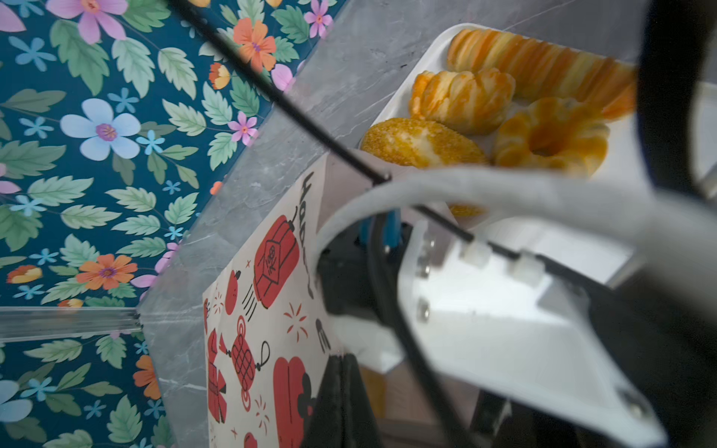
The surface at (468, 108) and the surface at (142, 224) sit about 580 mm from each other.
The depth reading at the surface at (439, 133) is 271 mm.
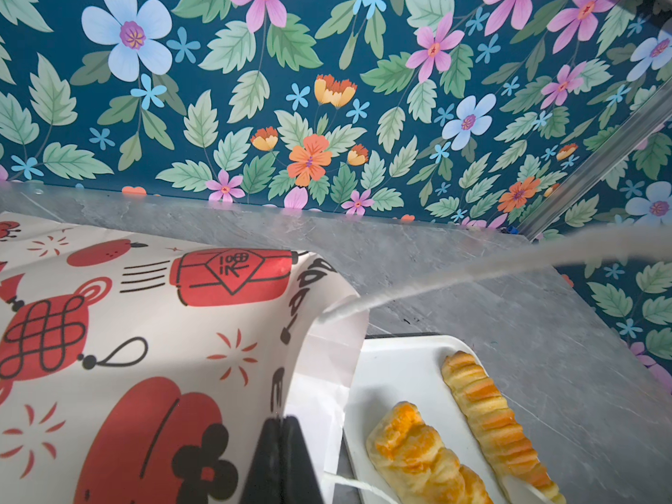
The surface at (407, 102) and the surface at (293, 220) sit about 236 mm from each other.
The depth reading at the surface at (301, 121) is 448 mm.
